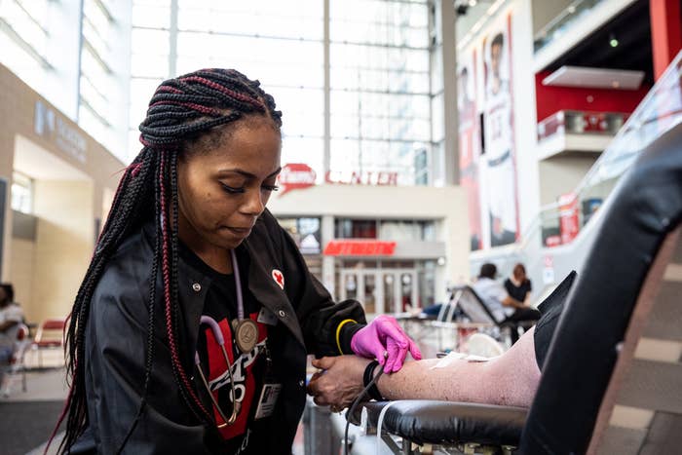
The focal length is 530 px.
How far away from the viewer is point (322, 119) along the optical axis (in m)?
18.4

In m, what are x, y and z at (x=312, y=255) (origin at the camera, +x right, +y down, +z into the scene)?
(-0.90, 0.89, 16.81)

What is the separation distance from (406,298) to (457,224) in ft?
9.78

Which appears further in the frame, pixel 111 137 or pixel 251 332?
pixel 111 137

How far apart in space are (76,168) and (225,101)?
10484mm

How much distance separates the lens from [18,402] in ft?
16.3

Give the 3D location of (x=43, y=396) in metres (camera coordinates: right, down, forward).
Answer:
(-2.98, 1.69, 5.35)

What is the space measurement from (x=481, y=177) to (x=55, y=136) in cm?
1683

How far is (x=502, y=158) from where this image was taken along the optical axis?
20.1 meters

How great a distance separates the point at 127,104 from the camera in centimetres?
809

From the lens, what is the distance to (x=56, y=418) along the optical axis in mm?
4203

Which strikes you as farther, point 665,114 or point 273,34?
point 273,34

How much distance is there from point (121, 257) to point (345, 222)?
53.3 ft

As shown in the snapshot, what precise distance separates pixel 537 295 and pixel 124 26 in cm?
1038

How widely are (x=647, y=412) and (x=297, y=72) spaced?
61.1 feet

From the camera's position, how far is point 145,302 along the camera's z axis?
1.01 m

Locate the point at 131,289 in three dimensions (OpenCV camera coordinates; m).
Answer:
(-0.40, 0.12, 1.01)

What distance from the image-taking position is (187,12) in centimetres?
1661

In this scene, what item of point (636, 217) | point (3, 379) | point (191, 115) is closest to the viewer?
point (636, 217)

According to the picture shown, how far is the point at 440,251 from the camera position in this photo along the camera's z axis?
680 inches

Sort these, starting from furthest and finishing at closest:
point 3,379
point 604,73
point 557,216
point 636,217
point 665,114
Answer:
point 604,73
point 557,216
point 665,114
point 3,379
point 636,217

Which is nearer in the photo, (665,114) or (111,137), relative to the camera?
(665,114)

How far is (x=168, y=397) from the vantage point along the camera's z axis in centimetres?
97
